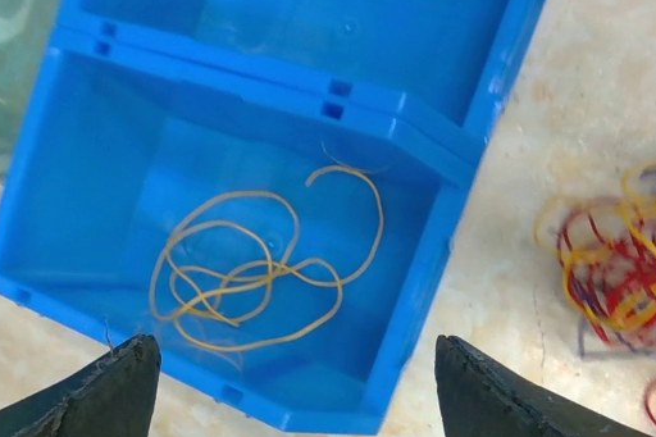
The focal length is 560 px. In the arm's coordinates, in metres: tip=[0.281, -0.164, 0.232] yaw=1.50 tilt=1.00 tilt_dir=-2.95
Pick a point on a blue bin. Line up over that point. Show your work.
Blue bin: at (155, 131)
Going straight down, the gripper lands at: (405, 337)
Gap right in the image ~ -0.183 m
Gap up in the image ~ 0.143 m
Image right, in the arm's axes = (cos(yaw), sin(yaw)) = (cos(1.50), sin(1.50)) = (0.071, 0.997)
Image up, in the arm's axes = (-sin(yaw), cos(yaw)) = (-0.997, 0.071)
Move = gap right * image right + gap up * image up = -0.183 * (0.071, 0.997) + 0.143 * (-0.997, 0.071) = (-0.156, -0.172) m
Target = tip + move = (0.281, -0.164) + (-0.156, -0.172) = (0.125, -0.336) m
Length of the move = sqrt((-0.156)**2 + (-0.172)**2) = 0.232 m
Lined up already (within 0.02 m)? 0.232 >= 0.02, so no
